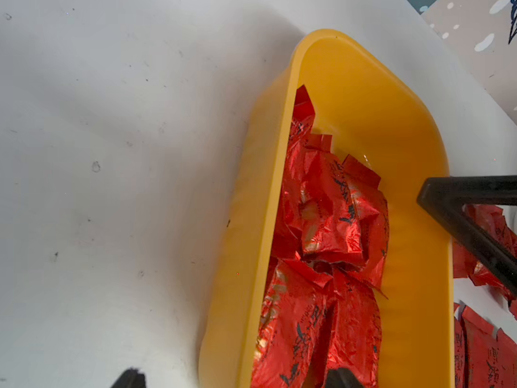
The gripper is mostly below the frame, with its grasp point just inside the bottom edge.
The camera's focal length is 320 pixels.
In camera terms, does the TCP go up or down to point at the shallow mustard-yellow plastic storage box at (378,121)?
up
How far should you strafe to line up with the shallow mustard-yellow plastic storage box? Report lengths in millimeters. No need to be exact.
right by 118 millimeters
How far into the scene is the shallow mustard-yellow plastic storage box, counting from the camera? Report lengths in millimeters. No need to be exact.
roughly 270 millimeters
